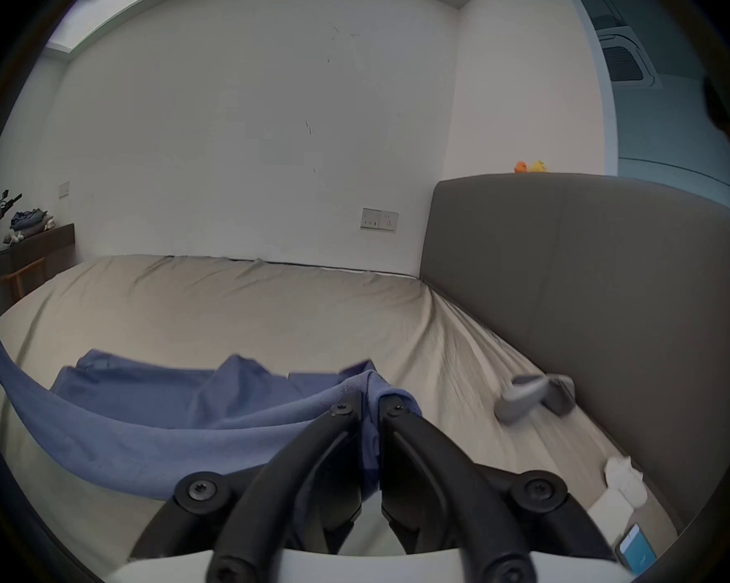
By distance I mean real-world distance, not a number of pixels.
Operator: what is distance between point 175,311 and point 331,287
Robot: Just about 52.8 cm.
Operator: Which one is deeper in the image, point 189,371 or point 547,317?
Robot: Point 547,317, it's more distant.
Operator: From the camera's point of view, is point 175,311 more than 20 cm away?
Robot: yes
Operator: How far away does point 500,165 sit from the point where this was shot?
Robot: Its depth is about 66.3 cm.
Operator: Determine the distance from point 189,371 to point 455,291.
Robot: Somewhere around 84.6 cm.
